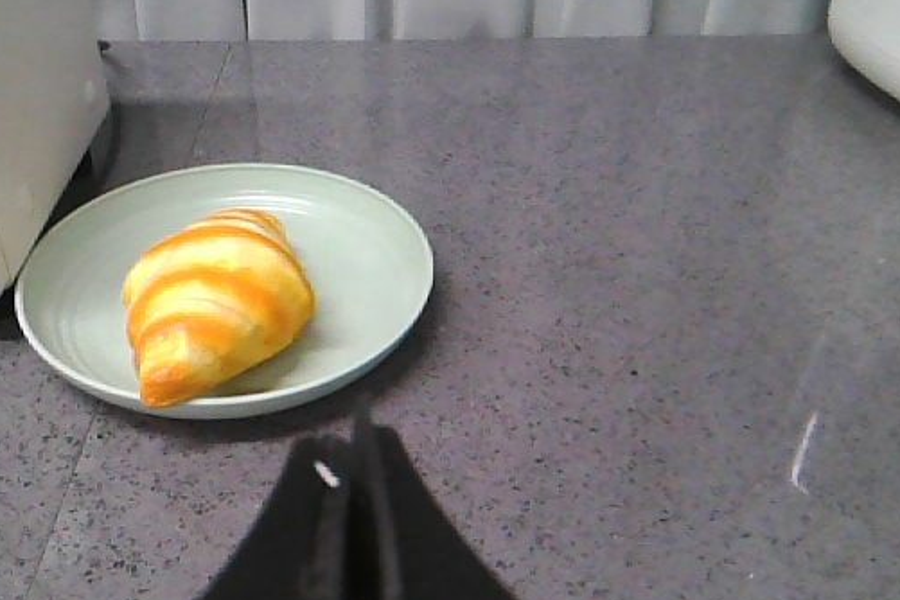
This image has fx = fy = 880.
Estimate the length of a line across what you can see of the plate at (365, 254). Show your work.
Actual size ≈ 18.8 cm
Opposite edges: (17, 291), (430, 291)
Size in pixels = 430 − 17 = 413 px
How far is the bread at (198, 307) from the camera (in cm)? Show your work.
Actual size ≈ 7.8 cm
Opposite edges: (130, 342), (297, 259)
Size in pixels = √((297 − 130)² + (342 − 259)²) = 186 px
Distance from the camera = focal length × actual size ÷ size in pixels = 880 × 7.8 ÷ 186 = 36.9 cm
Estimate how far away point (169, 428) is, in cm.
37.3
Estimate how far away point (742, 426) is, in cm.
36.6
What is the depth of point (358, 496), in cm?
9.5
